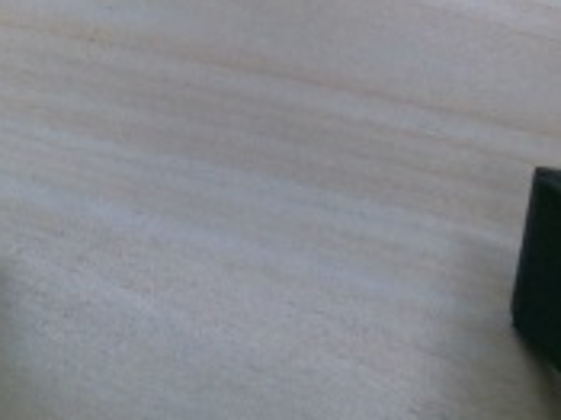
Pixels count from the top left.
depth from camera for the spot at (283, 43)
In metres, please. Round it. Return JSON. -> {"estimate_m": 0.13}
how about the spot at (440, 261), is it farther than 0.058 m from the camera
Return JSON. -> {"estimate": true}
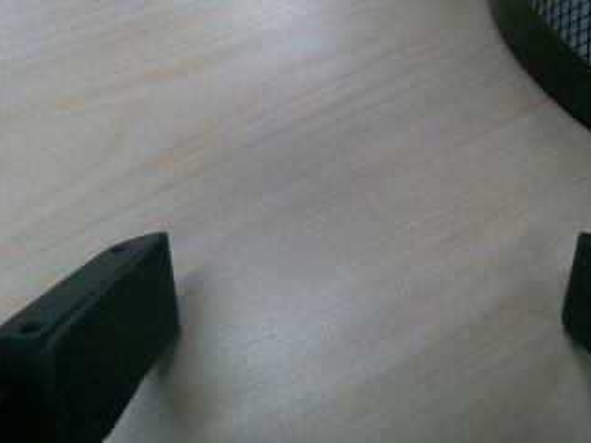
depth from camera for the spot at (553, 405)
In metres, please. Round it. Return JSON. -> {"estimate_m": 0.11}
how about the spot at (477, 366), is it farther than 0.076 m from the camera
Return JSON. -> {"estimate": true}
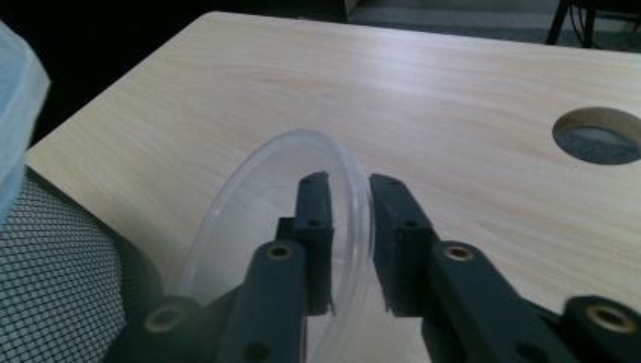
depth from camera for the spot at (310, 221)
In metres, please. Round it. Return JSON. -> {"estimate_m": 0.08}
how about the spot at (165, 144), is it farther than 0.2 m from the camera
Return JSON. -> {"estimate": true}
